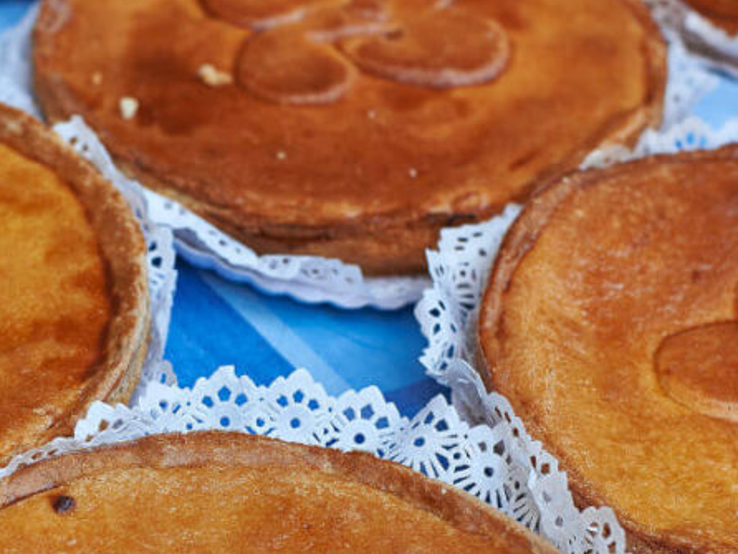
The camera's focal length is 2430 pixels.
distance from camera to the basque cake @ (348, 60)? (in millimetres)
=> 896 millimetres
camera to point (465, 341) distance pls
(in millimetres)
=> 793 millimetres
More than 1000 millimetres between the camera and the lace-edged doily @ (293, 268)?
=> nope
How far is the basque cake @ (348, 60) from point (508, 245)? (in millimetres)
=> 130 millimetres
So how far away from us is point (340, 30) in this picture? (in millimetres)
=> 908 millimetres
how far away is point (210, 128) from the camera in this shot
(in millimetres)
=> 861 millimetres
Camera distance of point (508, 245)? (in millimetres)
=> 802 millimetres
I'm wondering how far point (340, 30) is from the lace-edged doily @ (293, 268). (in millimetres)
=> 125 millimetres
